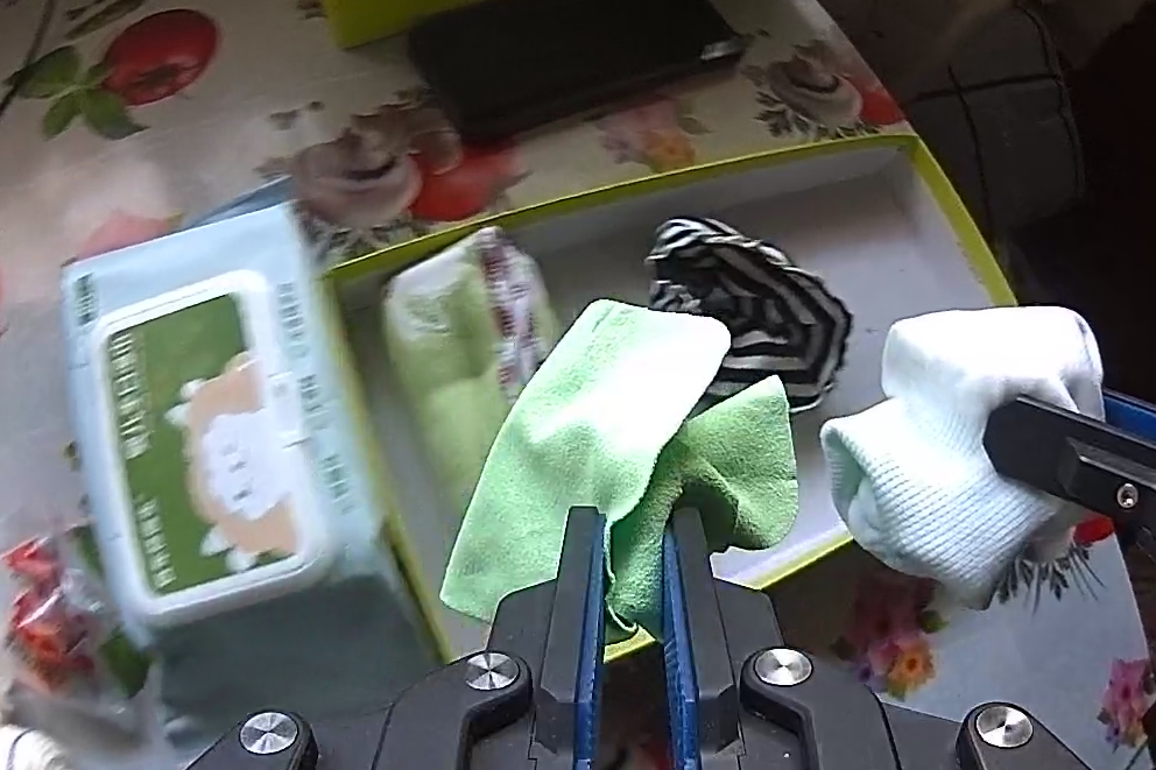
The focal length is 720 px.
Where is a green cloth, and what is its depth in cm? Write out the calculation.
Location: (600, 430)
Edge pixels: (500, 433), (779, 539)
Size in the image = sqrt((779 - 500)**2 + (539 - 433)**2) = 298 px
Real size ~ 5.7 cm
Distance from the camera = focal length * real size / size in the image = 720 * 5.7 / 298 = 13.8 cm
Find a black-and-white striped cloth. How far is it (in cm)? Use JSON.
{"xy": [781, 315], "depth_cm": 26.4}
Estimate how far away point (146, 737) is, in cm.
18.3
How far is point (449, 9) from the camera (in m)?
0.32
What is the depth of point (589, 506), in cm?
12.2
